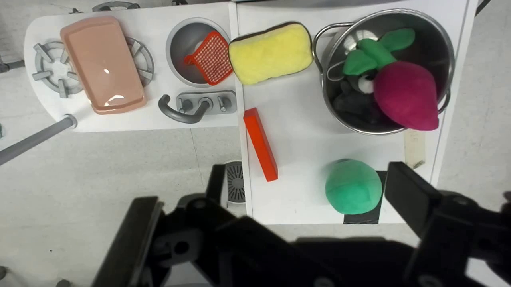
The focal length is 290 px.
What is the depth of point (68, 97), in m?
0.748
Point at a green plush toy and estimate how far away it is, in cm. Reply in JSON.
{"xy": [353, 182], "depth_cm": 33.5}
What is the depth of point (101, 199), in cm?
140.8
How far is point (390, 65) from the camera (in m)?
0.285
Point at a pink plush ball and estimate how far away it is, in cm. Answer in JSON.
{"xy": [405, 87], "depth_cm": 26.8}
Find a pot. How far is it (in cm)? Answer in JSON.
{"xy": [430, 53], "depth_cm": 28.7}
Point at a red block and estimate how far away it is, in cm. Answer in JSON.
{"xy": [250, 116], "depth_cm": 33.5}
